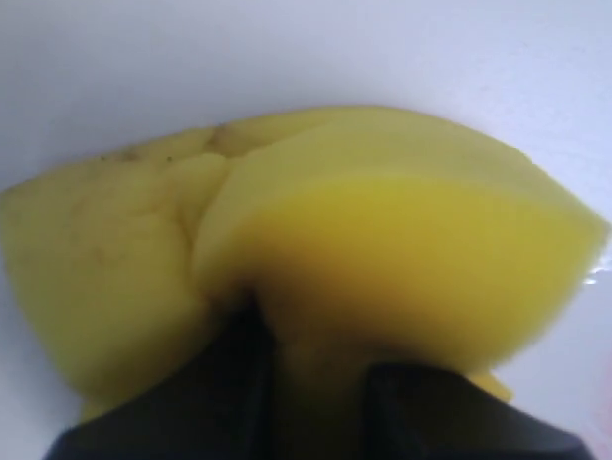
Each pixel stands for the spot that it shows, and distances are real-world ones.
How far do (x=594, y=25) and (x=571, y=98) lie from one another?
0.017 m

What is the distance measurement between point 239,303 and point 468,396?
1.78 inches

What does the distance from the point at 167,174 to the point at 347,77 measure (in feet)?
0.154

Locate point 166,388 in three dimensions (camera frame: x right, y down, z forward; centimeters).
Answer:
(-2.1, 2.3, 7.4)

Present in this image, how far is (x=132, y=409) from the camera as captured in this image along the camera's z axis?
67 mm

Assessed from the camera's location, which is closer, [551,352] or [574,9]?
[574,9]

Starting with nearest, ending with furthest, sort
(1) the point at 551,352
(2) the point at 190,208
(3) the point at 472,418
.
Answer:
1. (3) the point at 472,418
2. (2) the point at 190,208
3. (1) the point at 551,352

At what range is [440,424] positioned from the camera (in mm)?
66

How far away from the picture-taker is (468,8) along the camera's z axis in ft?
0.360

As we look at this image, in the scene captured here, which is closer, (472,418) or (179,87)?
(472,418)

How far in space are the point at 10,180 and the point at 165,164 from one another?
43 millimetres

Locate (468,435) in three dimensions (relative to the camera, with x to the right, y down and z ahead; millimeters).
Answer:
(20, 25, 62)

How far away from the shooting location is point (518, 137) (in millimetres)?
120

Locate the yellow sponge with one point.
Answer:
(320, 239)

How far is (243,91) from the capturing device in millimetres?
114

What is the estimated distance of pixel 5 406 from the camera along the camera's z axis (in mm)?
135

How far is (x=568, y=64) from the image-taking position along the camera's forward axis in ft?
0.375

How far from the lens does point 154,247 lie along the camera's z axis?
9.8 centimetres
